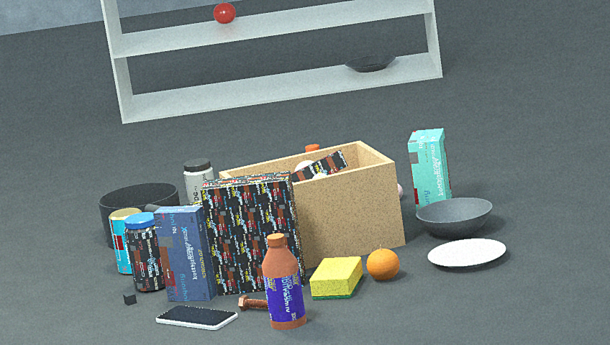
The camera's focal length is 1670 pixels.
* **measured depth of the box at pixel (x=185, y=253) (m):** 3.1
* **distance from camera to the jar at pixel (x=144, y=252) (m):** 3.2
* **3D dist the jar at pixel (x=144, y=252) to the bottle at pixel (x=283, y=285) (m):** 0.4
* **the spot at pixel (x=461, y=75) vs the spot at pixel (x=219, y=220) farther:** spot at pixel (x=461, y=75)
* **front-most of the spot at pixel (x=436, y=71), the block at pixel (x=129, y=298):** block at pixel (x=129, y=298)
